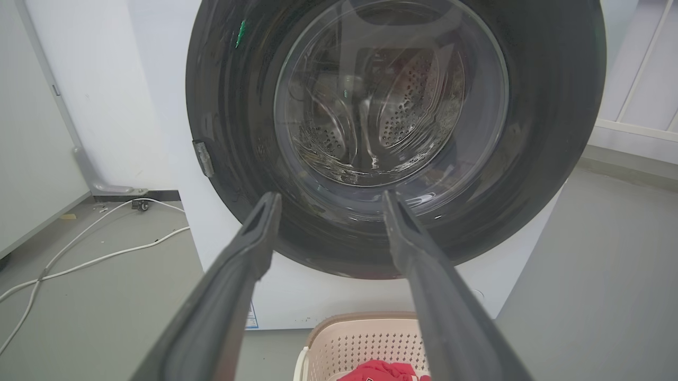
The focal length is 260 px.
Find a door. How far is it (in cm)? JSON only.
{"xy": [551, 105], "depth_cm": 30.4}
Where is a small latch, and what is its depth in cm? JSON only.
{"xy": [204, 158], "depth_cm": 32.5}
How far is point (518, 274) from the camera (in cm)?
51.4
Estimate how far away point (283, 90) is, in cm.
33.8
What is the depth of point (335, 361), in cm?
48.2
